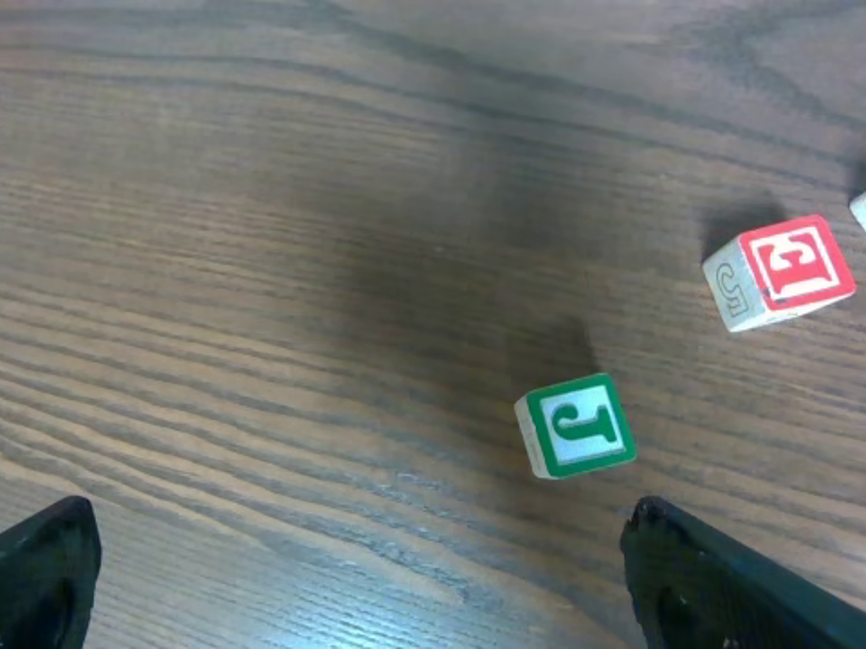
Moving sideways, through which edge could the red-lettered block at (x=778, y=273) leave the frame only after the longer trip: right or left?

left

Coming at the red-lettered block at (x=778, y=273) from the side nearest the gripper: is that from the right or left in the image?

left

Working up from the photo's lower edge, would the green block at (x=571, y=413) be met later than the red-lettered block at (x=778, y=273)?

no

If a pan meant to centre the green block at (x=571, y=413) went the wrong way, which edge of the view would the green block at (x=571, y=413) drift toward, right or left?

right

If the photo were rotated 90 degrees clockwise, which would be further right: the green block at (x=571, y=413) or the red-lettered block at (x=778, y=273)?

the red-lettered block

